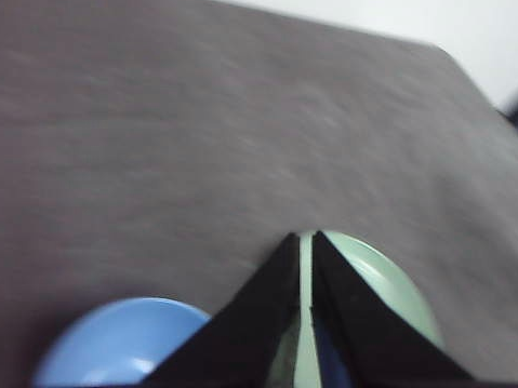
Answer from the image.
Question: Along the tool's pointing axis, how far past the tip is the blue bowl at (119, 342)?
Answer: ~176 mm.

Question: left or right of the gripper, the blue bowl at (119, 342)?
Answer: Left.

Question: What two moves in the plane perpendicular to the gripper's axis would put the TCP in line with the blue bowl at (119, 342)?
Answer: 137 mm left, 199 mm down.

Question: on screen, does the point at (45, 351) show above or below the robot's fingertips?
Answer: Below.

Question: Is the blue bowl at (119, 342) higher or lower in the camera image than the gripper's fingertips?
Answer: Lower.

